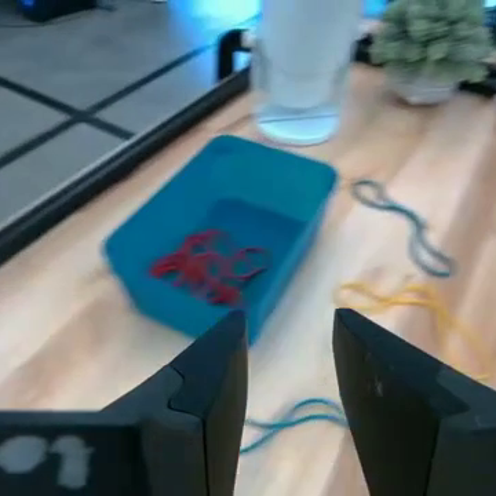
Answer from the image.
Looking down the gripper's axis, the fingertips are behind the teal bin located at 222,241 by 30 cm.
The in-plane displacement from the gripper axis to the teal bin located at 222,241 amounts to 4 cm left and 8 cm down.
